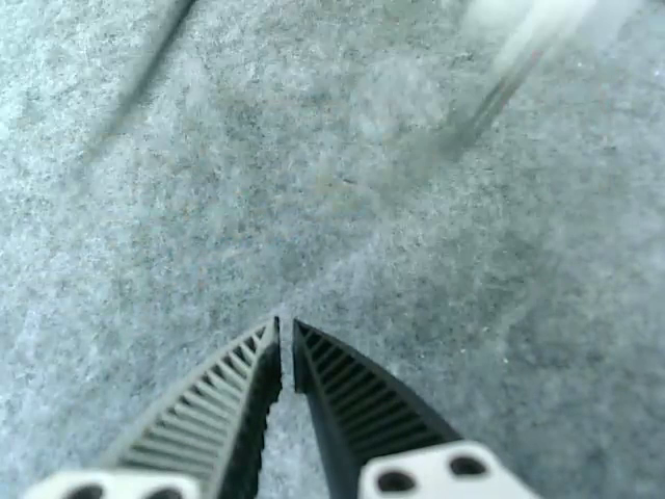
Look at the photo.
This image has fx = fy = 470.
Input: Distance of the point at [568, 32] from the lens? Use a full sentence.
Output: The point at [568, 32] appears at a camera distance of 16.2 centimeters.
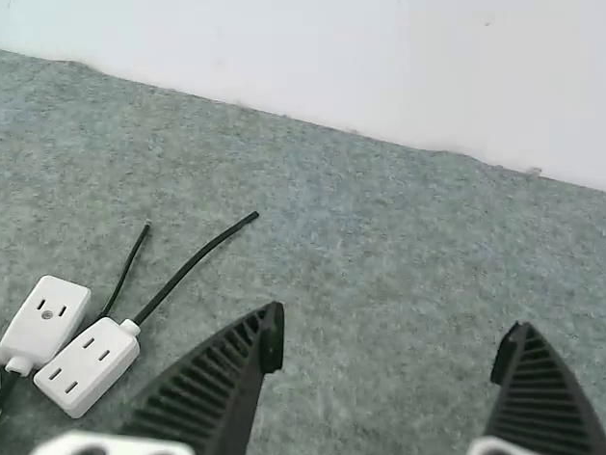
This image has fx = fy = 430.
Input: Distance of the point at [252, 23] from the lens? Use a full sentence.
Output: The point at [252, 23] appears at a camera distance of 41.1 centimeters.
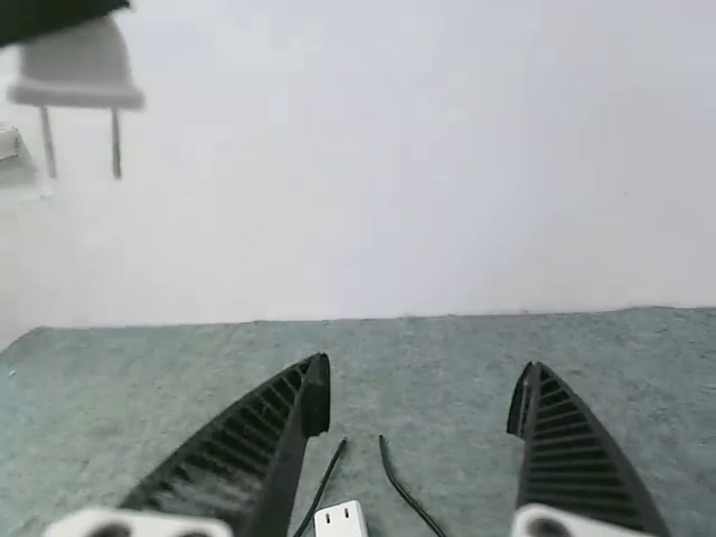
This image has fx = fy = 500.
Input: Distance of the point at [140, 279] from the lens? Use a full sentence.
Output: The point at [140, 279] appears at a camera distance of 64.7 centimeters.
